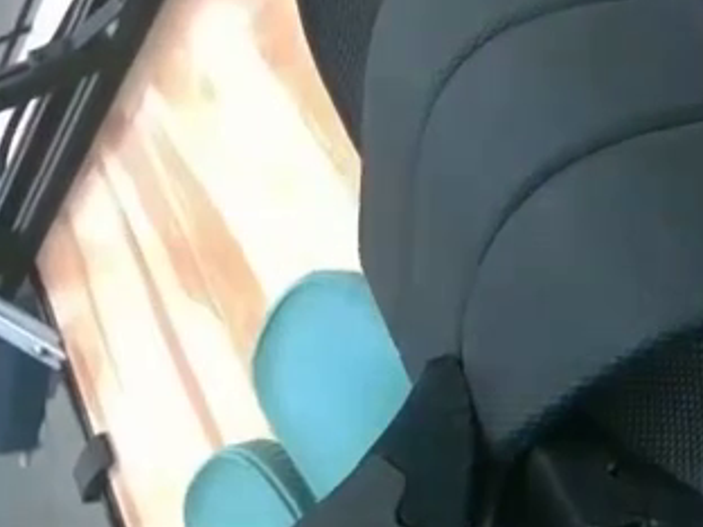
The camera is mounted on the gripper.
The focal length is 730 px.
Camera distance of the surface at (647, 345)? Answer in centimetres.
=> about 7.6 centimetres
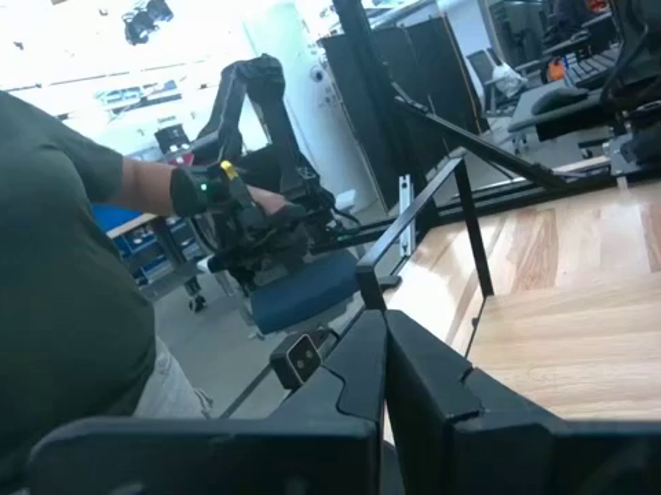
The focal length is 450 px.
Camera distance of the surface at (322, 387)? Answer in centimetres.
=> about 6.6 centimetres
